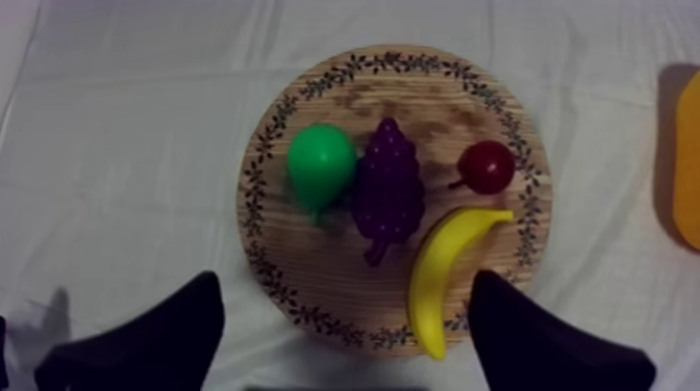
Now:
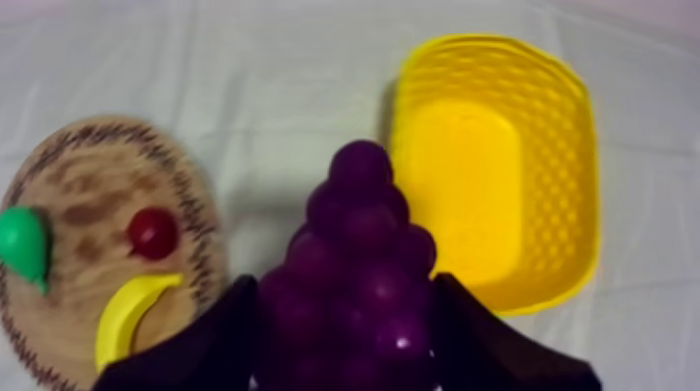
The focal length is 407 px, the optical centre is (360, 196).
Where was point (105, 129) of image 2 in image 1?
[415, 59]
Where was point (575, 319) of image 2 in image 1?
out of view
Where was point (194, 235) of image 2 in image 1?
[524, 175]
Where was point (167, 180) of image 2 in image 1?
[494, 119]
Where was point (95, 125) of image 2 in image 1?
[400, 53]
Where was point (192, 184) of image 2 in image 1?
[519, 127]
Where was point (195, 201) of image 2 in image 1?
[523, 143]
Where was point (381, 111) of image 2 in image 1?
[659, 92]
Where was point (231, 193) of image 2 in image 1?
[554, 141]
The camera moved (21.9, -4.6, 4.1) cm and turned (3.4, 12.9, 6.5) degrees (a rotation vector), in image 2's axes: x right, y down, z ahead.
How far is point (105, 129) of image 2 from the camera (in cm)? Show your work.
In image 1: (415, 59)
Lens distortion: too large to triangulate
Depth by eye ~ 35.4 cm
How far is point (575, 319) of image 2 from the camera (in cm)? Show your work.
In image 1: out of view, so can't triangulate
Depth by eye ~ 36.5 cm
